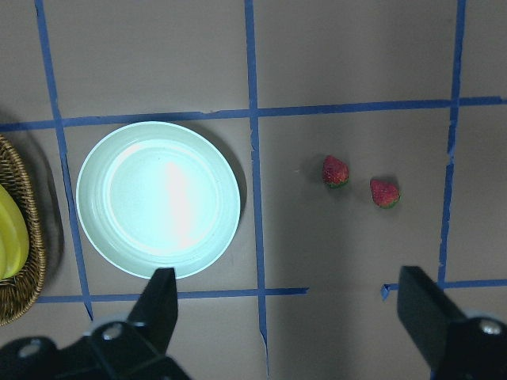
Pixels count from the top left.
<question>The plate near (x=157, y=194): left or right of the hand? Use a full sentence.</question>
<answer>In this image, the plate near (x=157, y=194) sits on the gripper's left.</answer>
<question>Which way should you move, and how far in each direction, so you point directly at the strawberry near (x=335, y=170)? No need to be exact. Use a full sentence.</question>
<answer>Centering the claw on the strawberry near (x=335, y=170) means moving it 70mm right and 2mm up.</answer>
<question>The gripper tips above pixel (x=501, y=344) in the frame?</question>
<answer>Yes.</answer>
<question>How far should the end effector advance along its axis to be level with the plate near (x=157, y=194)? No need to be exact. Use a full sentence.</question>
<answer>Counting only the direction the gripper points, the plate near (x=157, y=194) is ahead of the jaw tips by 298mm.</answer>
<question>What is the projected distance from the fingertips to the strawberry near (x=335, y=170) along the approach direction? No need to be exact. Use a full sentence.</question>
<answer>Counting only the direction the gripper points, the strawberry near (x=335, y=170) is ahead of the jaw tips by 280mm.</answer>
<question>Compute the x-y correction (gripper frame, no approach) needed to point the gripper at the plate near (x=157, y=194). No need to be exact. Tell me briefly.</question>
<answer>Move 146mm left and 31mm down.</answer>
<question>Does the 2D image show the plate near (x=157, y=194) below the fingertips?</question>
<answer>No.</answer>
